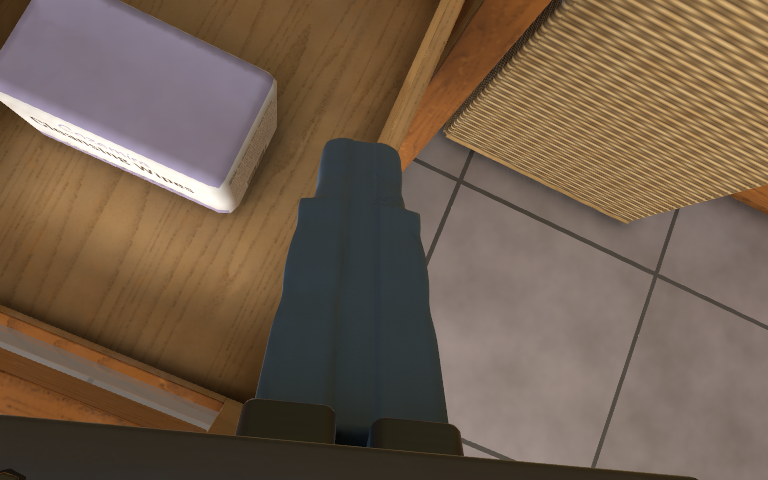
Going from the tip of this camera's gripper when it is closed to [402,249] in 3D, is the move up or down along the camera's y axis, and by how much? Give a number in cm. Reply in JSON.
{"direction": "down", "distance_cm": 2.3}

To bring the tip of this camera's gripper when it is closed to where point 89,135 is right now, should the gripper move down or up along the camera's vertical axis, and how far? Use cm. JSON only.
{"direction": "up", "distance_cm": 5.0}

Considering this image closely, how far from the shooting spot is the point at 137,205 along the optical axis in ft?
1.586

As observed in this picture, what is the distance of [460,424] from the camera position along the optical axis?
94.3cm

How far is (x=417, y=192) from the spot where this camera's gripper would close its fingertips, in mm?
819

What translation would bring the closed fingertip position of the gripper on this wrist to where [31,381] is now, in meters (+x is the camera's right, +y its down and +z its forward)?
(-0.169, 0.092, 0.120)

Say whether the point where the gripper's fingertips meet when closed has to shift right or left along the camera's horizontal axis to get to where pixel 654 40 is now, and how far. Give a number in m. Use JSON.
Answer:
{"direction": "right", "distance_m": 0.277}

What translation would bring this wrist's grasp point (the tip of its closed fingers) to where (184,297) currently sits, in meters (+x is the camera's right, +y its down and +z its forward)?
(-0.160, 0.069, 0.314)

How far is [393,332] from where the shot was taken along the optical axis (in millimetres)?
94

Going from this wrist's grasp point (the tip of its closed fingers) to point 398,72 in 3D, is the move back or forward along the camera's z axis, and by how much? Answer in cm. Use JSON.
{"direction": "forward", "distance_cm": 37.4}

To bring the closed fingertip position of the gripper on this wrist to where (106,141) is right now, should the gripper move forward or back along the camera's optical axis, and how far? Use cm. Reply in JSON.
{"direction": "forward", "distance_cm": 22.3}

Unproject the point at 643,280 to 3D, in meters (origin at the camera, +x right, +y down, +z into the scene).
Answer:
(0.468, 0.073, 1.037)

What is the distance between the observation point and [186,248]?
48.6 cm

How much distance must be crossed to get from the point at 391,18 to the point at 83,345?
0.390 meters

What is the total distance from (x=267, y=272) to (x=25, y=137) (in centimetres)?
22.6

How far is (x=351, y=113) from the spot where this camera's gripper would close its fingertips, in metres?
0.374

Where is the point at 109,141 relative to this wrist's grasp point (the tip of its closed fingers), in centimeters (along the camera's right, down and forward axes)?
(-17.8, -4.6, 22.2)

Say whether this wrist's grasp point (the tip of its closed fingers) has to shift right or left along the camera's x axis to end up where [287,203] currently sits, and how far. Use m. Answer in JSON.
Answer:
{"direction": "left", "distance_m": 0.078}

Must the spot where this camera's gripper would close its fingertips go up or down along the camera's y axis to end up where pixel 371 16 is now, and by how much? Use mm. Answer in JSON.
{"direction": "up", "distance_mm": 190}

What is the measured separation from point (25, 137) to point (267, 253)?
0.219m
